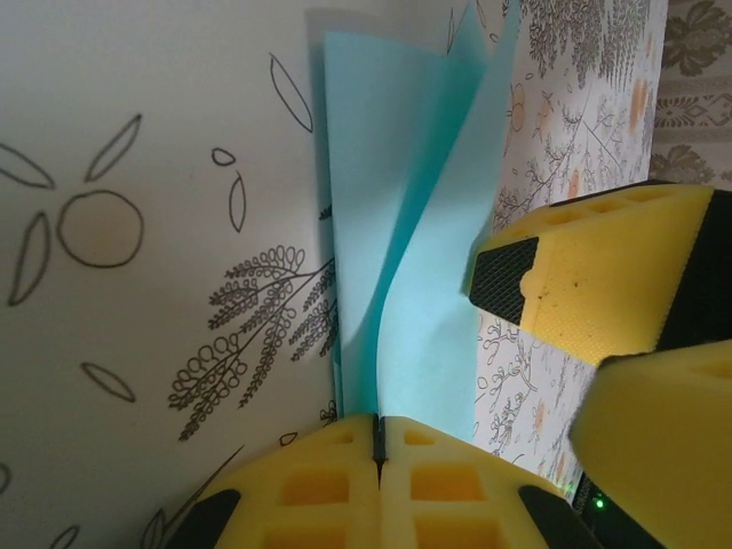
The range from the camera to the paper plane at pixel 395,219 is 9.3 cm.
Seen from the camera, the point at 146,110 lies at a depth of 5.3 cm.
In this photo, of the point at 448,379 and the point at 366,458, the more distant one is the point at 448,379.
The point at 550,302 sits 11.5 cm from the camera.
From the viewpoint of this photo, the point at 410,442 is 8.0 cm away.
